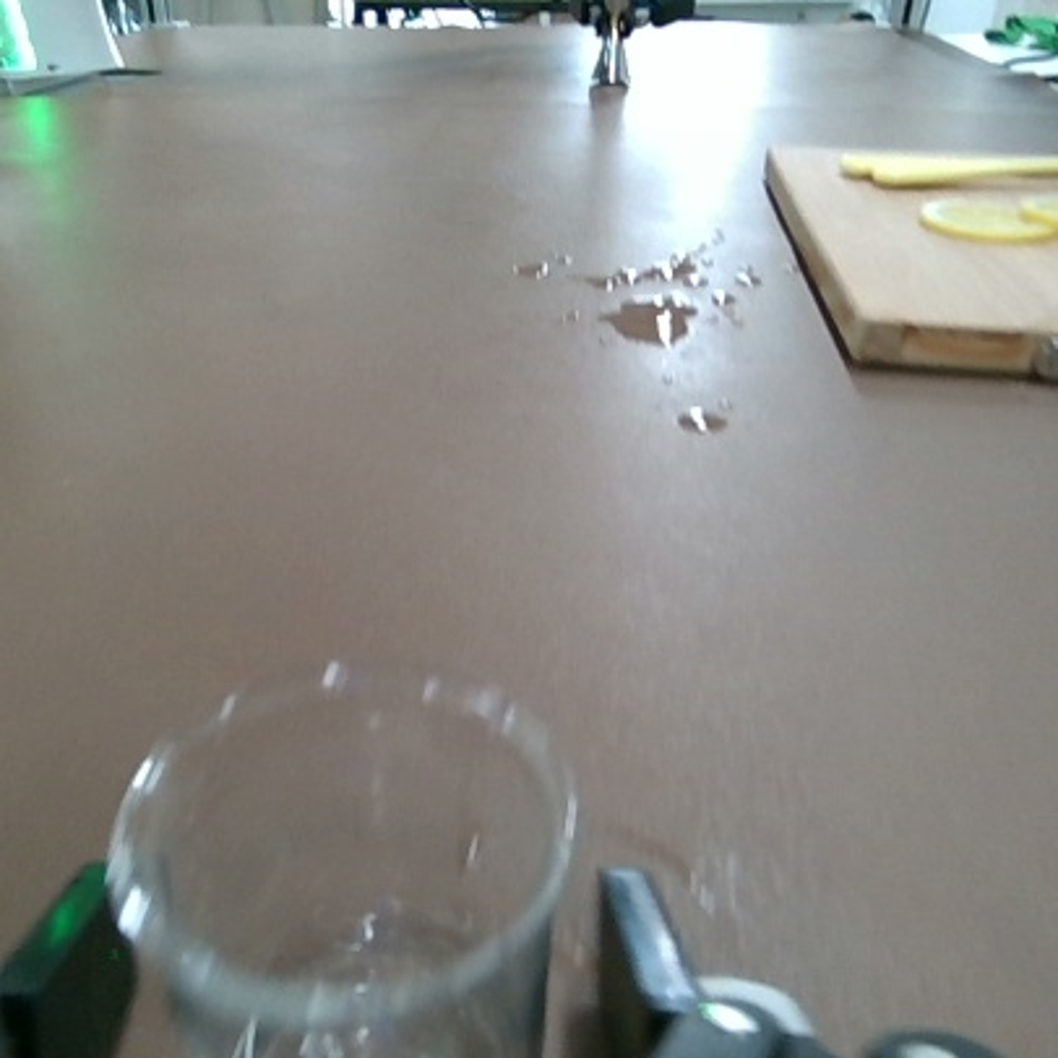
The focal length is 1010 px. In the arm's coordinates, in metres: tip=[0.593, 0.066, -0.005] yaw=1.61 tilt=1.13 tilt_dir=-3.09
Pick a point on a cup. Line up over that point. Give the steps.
Cup: pixel (342, 853)
Spot straight below the gripper: (372, 906)
Error right in the image ≈ -0.006 m
Error up in the image ≈ 0.009 m
Image right, in the arm's axes = (cos(yaw), sin(yaw)) = (cos(1.61), sin(1.61)) = (-0.039, 0.999)
Image up, in the arm's axes = (-sin(yaw), cos(yaw)) = (-0.999, -0.039)
Move = error right * image right + error up * image up = -0.006 * (-0.039, 0.999) + 0.009 * (-0.999, -0.039) = (-0.009, -0.006) m
Goal = tip + move = (0.593, 0.066) + (-0.009, -0.006) = (0.584, 0.060) m
Length of the move = sqrt((-0.009)^2 + (-0.006)^2) = 0.011 m
Lined up to begin with (within 0.02 m)? 0.011 < 0.02, so yes
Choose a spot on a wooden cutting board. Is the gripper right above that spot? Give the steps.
Wooden cutting board: pixel (915, 298)
Spot straight below the gripper: (372, 906)
Error right in the image ≈ 0.191 m
Error up in the image ≈ 0.257 m
Image right, in the arm's axes = (cos(yaw), sin(yaw)) = (cos(1.61), sin(1.61)) = (-0.039, 0.999)
Image up, in the arm's axes = (-sin(yaw), cos(yaw)) = (-0.999, -0.039)
Move = error right * image right + error up * image up = 0.191 * (-0.039, 0.999) + 0.257 * (-0.999, -0.039) = (-0.264, 0.181) m
Goal = tip + move = (0.593, 0.066) + (-0.264, 0.181) = (0.329, 0.247) m
Length of the move = sqrt((-0.264)^2 + 0.181^2) = 0.320 m
Lined up (within 0.02 m)? 0.320 >= 0.02, so no
